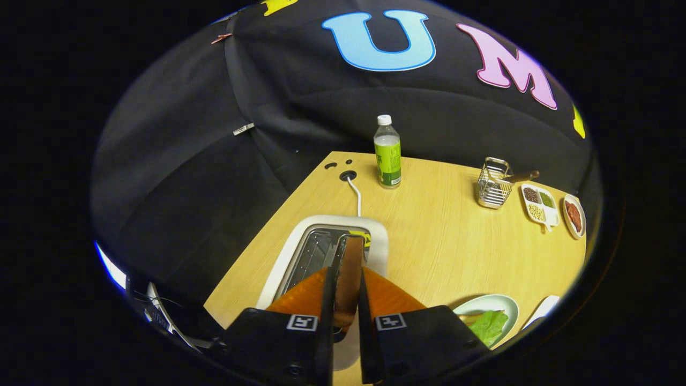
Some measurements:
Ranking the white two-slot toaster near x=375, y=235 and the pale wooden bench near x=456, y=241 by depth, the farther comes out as the pale wooden bench.
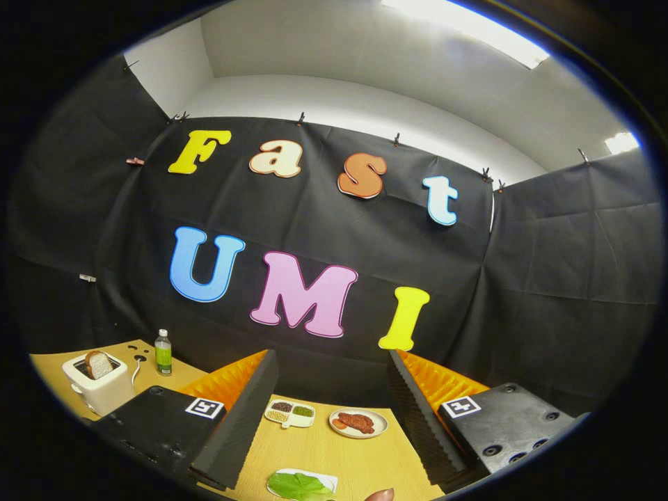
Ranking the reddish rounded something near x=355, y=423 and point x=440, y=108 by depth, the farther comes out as point x=440, y=108.
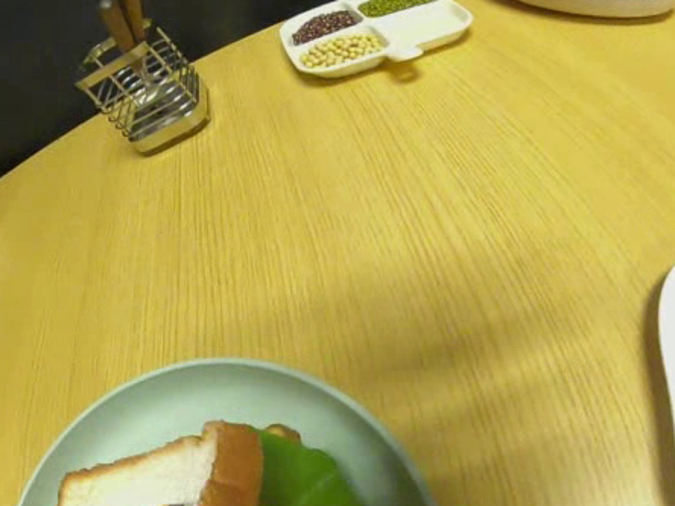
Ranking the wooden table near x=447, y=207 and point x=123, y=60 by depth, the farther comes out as point x=123, y=60.
